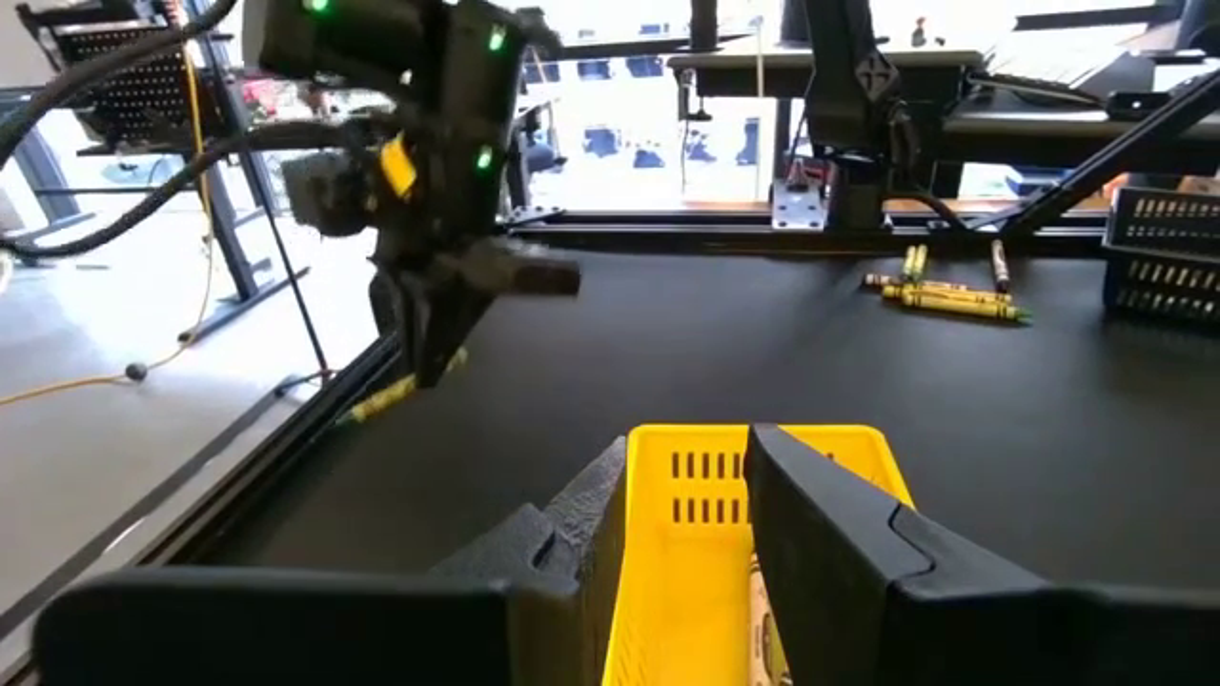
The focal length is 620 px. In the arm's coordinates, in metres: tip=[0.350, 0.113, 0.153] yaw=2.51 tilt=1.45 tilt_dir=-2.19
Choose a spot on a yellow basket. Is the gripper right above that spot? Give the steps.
Yellow basket: at (679, 635)
Going straight down, the gripper lands: below the picture
Error right in the picture ~ 0.007 m
Error up in the picture ~ 0.087 m
Picture right, in the arm's axes = (cos(yaw), sin(yaw)) = (cos(2.51), sin(2.51)) = (-0.807, 0.590)
Picture up, in the arm's axes = (-sin(yaw), cos(yaw)) = (-0.590, -0.807)
Move = error right * picture right + error up * picture up = 0.007 * (-0.807, 0.590) + 0.087 * (-0.590, -0.807) = (-0.057, -0.066) m
Target = tip + move = (0.350, 0.113) + (-0.057, -0.066) = (0.293, 0.047) m
Distance to move = sqrt((-0.057)**2 + (-0.066)**2) = 0.087 m
Lined up (within 0.02 m)? 0.087 >= 0.02, so no
